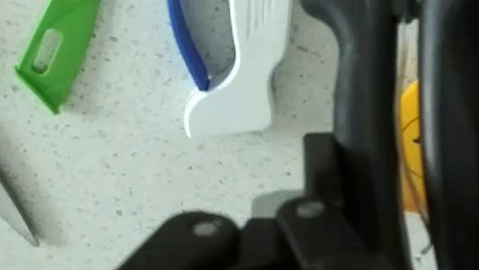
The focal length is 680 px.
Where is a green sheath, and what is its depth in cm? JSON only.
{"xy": [65, 27], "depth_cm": 33.6}
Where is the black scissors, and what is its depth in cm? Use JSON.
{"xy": [464, 46], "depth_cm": 15.0}
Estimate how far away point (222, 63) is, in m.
0.35
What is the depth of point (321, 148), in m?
0.16
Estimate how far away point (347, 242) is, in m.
0.12
